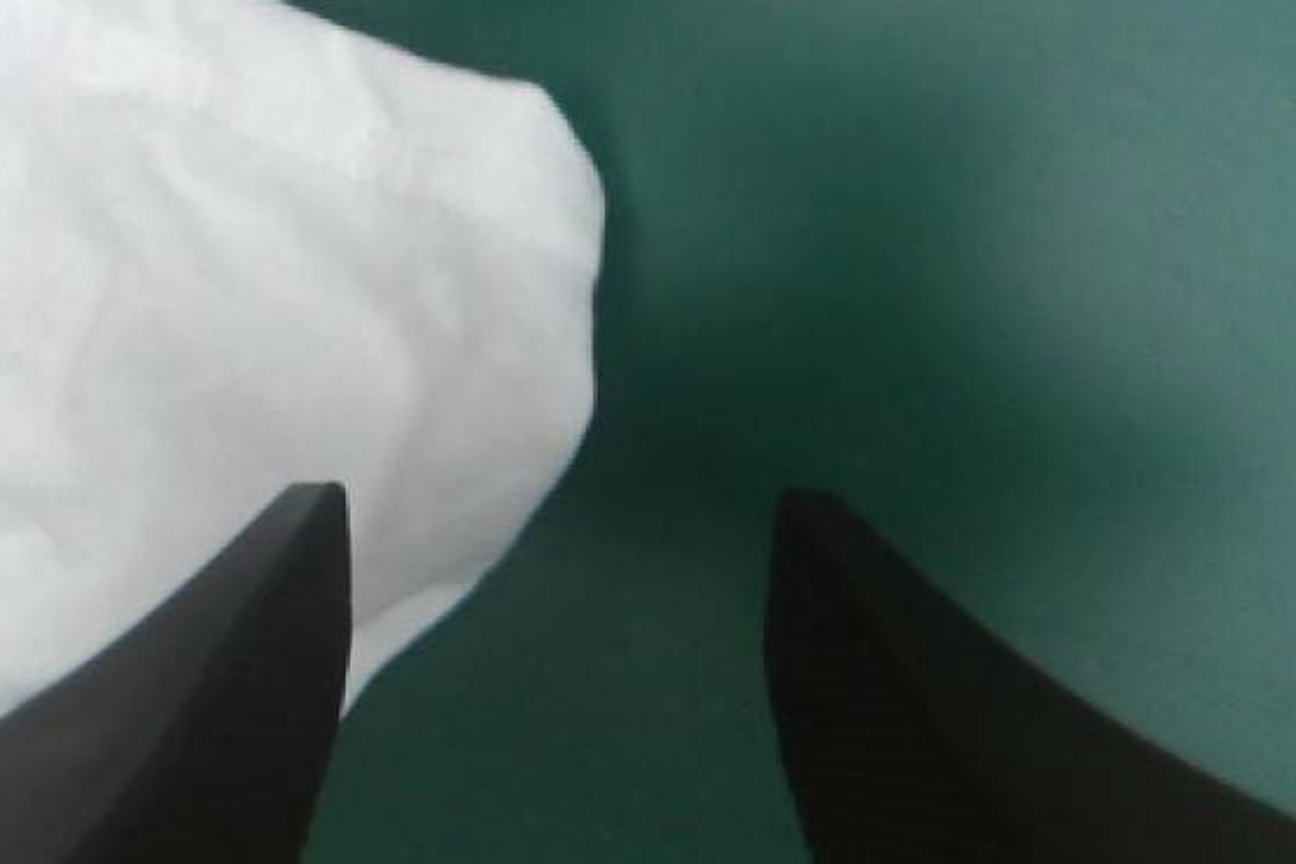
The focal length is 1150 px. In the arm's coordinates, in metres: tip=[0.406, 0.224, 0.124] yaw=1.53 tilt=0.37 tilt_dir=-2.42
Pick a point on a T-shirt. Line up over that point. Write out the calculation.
T-shirt: at (155, 274)
Going straight down, the gripper lands at: (628, 470)
Gap right in the picture ≈ -0.066 m
Gap up in the picture ≈ 0.025 m
Picture right, in the arm's axes = (cos(yaw), sin(yaw)) = (cos(1.53), sin(1.53)) = (0.041, 0.999)
Picture up, in the arm's axes = (-sin(yaw), cos(yaw)) = (-0.999, 0.041)
Move = gap right × picture right + gap up × picture up = -0.066 × (0.041, 0.999) + 0.025 × (-0.999, 0.041) = (-0.028, -0.065) m
Goal = tip + move = (0.406, 0.224) + (-0.028, -0.065) = (0.378, 0.159) m
Length of the move = √((-0.028)² + (-0.065)²) = 0.071 m
Lined up already (within 0.02 m)? 0.071 ≥ 0.02, so no
